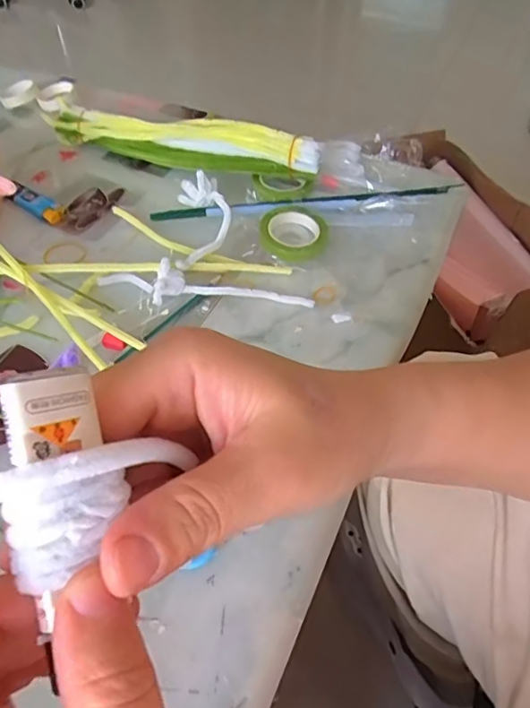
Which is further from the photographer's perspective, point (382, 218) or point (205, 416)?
point (382, 218)

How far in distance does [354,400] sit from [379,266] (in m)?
0.324

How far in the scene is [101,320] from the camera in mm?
417

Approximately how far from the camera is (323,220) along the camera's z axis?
48.5 cm

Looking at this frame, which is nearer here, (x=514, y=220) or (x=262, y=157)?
(x=262, y=157)

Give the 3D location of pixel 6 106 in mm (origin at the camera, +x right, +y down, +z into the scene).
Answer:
(-332, -318, 666)

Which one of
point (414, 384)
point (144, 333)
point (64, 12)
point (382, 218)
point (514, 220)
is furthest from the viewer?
point (64, 12)

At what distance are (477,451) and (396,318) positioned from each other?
0.240m

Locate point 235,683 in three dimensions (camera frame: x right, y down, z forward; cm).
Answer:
(-1.6, 17.6, 27.7)

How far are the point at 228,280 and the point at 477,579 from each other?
0.989 feet

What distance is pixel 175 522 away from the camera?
0.434 feet

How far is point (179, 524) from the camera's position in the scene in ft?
0.434

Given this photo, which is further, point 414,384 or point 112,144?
point 112,144

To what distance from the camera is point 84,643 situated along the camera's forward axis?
0.116m

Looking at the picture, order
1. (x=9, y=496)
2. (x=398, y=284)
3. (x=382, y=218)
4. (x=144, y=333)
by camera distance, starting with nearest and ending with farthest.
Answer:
(x=9, y=496)
(x=144, y=333)
(x=398, y=284)
(x=382, y=218)

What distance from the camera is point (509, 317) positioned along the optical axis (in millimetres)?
653

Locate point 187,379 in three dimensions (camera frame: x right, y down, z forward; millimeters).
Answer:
(-23, 8, 155)

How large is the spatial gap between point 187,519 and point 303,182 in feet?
1.537

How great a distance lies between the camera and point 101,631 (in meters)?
0.118

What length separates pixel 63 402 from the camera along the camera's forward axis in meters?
0.133

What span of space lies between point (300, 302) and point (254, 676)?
27.8 centimetres

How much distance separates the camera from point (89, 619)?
0.391 ft

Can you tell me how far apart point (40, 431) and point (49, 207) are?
456 millimetres
